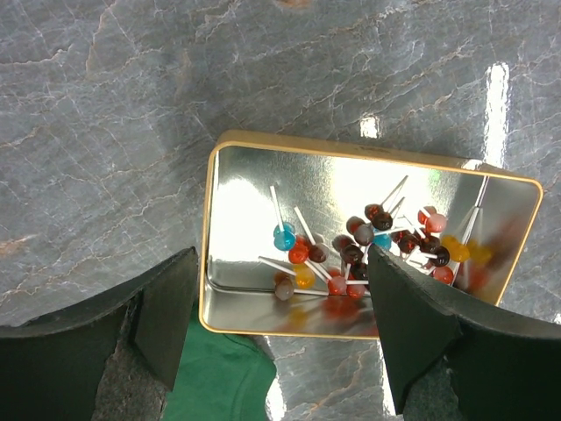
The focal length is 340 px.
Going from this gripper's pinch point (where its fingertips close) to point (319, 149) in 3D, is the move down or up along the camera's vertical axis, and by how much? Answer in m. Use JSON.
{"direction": "up", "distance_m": 0.051}

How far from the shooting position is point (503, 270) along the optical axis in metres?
0.220

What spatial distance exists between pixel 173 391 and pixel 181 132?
18.3 centimetres

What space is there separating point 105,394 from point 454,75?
0.241m

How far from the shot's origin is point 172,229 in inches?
9.10

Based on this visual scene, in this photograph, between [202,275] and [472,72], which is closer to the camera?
[202,275]

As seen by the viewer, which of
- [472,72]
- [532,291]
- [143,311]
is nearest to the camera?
[143,311]

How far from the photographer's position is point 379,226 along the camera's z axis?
0.770 ft

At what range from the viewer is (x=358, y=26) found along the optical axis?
7.91 inches

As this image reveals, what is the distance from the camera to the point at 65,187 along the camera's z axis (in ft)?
0.699

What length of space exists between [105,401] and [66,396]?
13 mm

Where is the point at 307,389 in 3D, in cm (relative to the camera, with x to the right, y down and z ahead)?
(1.9, 15.5, 29.7)

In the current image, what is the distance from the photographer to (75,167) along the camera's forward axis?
210mm

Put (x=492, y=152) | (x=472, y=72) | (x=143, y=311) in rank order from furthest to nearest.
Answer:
1. (x=492, y=152)
2. (x=472, y=72)
3. (x=143, y=311)

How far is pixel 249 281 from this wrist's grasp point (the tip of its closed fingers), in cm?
11.1

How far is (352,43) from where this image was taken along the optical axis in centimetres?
20.4

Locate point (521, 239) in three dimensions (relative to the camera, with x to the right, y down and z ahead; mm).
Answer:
(144, 17, 208)

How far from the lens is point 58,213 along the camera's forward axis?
21.8cm

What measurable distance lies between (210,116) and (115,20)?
2.76 inches

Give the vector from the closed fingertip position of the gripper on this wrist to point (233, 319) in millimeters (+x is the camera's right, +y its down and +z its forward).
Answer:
(-31, 50, 68)

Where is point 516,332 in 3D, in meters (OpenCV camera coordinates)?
(0.041, 0.022, 0.061)

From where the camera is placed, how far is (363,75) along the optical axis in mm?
211

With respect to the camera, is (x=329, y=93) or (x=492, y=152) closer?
(x=329, y=93)

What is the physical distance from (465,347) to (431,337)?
16mm

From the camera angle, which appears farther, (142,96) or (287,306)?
(287,306)

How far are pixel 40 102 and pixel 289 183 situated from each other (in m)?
0.154

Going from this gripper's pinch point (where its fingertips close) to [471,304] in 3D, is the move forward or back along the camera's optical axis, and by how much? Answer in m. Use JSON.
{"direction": "back", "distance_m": 0.065}
